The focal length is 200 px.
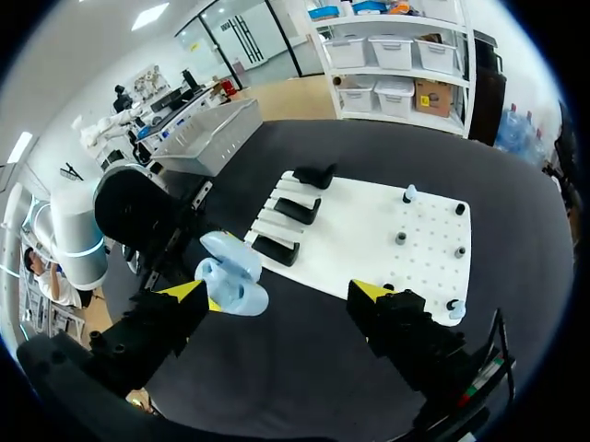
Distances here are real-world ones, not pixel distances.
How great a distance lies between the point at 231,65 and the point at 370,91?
11.751 feet

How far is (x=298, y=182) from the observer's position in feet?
0.983

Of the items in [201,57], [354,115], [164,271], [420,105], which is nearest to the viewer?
[164,271]

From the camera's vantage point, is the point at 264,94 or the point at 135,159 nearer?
the point at 135,159

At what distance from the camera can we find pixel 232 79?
11.711 feet

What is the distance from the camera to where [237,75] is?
3444 mm

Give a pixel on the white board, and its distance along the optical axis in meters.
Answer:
(369,231), 0.214 meters

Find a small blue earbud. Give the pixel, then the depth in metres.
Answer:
(409,193), 0.186 metres

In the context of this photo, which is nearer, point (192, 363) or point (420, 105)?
point (192, 363)

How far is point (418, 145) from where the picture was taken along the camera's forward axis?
0.264m

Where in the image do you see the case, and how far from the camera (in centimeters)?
[230,279], 10.8 centimeters

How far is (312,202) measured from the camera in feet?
0.881

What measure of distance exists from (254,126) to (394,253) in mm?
445

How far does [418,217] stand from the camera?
0.644 ft

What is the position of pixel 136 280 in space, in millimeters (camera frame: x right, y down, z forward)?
(-325, 145, 324)

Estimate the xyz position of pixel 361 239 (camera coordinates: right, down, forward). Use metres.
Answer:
(0.090, 0.029, 0.212)

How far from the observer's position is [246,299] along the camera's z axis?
0.336ft

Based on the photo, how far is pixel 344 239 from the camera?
8.68 inches

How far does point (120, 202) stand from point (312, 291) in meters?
0.211

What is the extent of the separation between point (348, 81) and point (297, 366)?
175.6 centimetres
